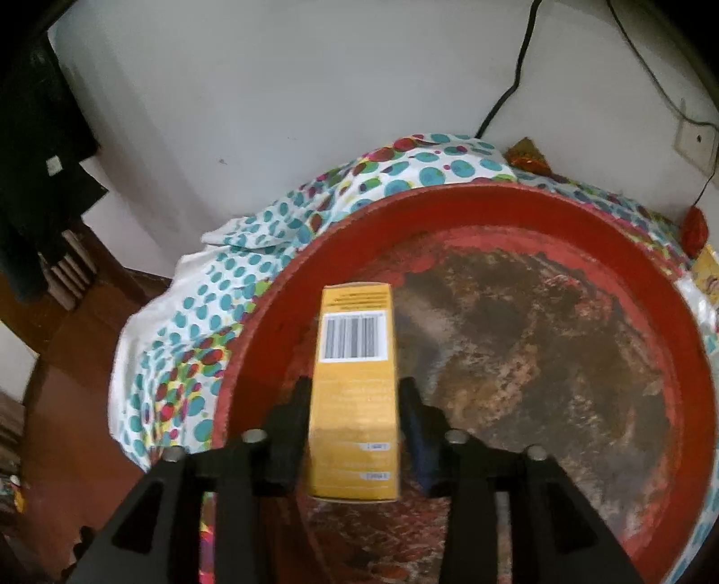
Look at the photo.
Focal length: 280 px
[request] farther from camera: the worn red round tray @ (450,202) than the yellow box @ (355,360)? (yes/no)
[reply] Yes
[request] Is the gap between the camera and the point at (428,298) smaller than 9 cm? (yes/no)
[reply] No
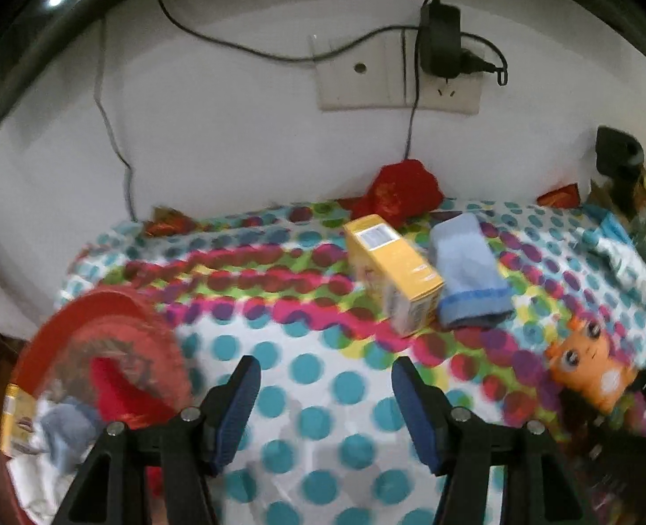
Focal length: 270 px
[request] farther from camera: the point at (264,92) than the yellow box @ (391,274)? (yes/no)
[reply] Yes
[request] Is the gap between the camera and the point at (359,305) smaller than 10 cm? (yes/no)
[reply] No
